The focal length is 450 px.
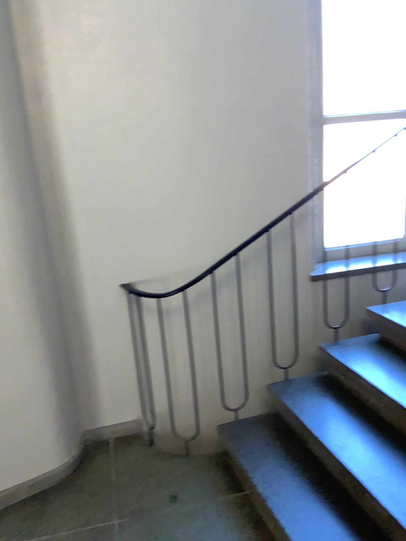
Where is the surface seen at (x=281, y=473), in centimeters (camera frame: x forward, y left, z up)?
(200, -35, -93)

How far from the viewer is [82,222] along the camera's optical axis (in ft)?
7.75

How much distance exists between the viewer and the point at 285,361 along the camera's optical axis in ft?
9.23

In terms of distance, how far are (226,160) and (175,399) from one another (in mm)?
1434

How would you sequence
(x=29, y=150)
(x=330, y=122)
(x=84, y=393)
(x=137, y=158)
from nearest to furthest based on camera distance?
1. (x=29, y=150)
2. (x=137, y=158)
3. (x=84, y=393)
4. (x=330, y=122)

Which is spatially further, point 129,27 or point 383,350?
point 383,350

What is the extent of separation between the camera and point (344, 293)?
2.83 metres

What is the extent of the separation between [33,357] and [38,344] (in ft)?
0.21

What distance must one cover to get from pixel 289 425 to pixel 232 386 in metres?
0.68

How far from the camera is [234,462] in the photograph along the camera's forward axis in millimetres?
2141

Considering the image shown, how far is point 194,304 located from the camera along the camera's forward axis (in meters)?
2.61

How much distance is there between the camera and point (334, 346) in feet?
8.32

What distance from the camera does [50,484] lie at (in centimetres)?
225

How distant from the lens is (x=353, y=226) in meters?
2.99

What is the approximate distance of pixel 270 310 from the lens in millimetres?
2734

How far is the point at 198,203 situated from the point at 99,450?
4.89ft

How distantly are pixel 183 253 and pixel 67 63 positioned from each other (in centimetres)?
112

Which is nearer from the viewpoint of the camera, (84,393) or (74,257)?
(74,257)

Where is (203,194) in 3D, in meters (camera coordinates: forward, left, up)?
(2.48, -0.01, 0.39)

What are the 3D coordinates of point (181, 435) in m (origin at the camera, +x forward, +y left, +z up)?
(2.75, 0.12, -1.04)

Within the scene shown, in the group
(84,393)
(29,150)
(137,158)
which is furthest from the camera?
(84,393)

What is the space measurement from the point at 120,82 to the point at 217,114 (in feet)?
1.72
